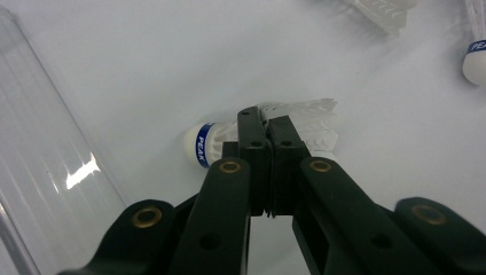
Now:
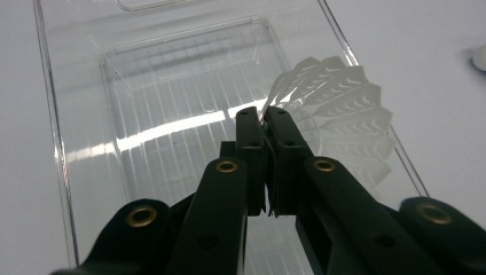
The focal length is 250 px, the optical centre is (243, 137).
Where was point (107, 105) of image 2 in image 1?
out of view
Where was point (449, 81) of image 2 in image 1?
[273, 14]
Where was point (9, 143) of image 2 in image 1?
out of view
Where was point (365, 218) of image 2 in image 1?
on the gripper
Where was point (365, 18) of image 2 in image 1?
out of view
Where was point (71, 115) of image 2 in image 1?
out of view
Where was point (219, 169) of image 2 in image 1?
on the gripper
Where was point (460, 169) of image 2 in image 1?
hidden
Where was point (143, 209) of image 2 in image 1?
on the gripper
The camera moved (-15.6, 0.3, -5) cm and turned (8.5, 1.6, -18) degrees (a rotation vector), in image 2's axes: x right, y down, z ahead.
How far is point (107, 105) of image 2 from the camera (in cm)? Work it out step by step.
Match in image 1: out of view, so can't triangulate
Depth ≈ 19.7 cm
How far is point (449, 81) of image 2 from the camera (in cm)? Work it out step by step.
Match in image 1: (273, 14)
Lens distortion: small
With the camera's turn undone = (273, 14) rotated by (-8.5, -1.6, 18) degrees = (293, 70)
Shift in x = 293 - 449 = -156 px
Pixels from centre = 293 - 243 = 50 px
Depth = (focal length × move right - pixels from centre × move ahead) / shift = (250 × (-15.6) - 50 × (-5)) / (-156) = (-3900 - (-250)) / (-156) = -3650 / (-156) = 23.4 cm
